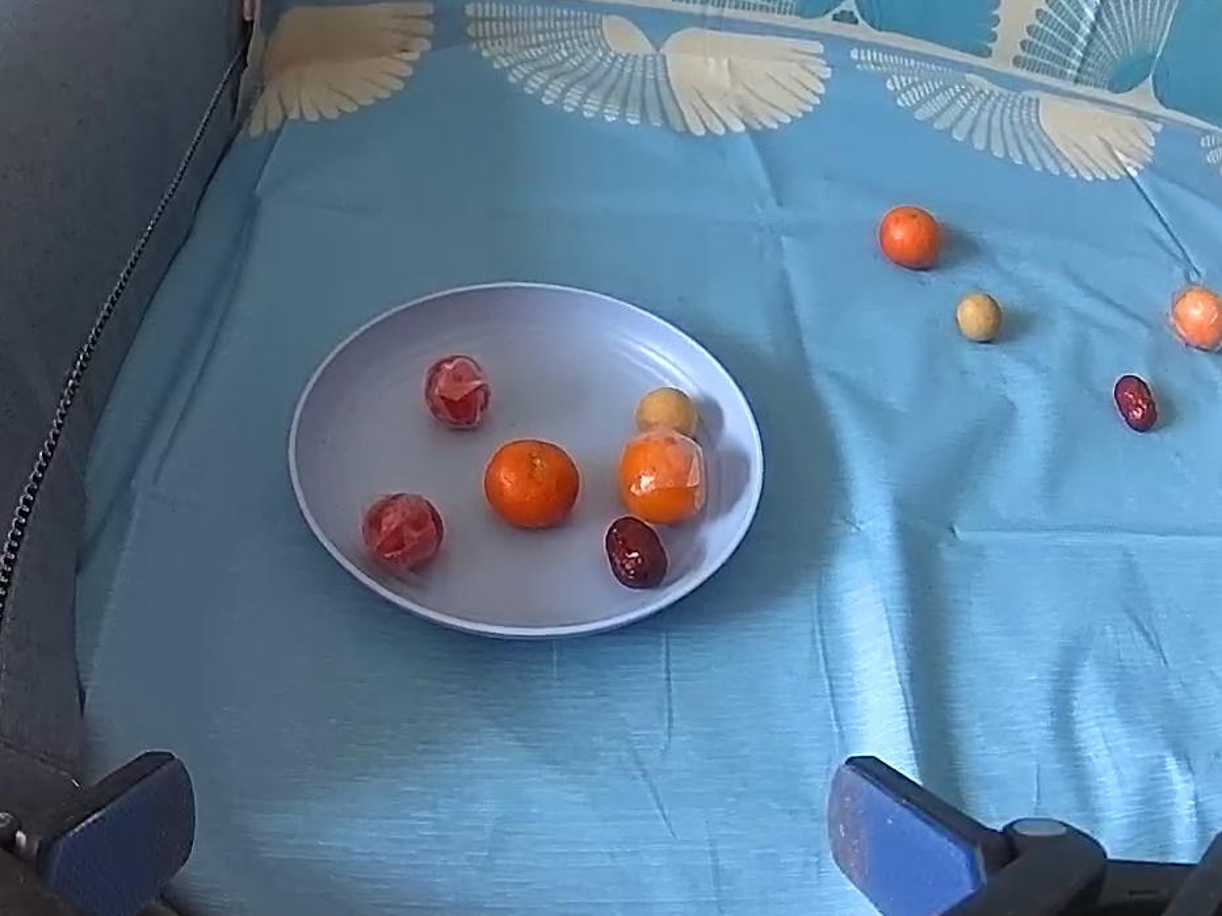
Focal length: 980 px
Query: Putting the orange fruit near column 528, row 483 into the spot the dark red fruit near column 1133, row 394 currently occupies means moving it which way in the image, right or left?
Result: right
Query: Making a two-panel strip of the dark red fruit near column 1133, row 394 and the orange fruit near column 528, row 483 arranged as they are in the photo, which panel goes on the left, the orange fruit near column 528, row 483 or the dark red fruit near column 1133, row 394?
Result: the orange fruit
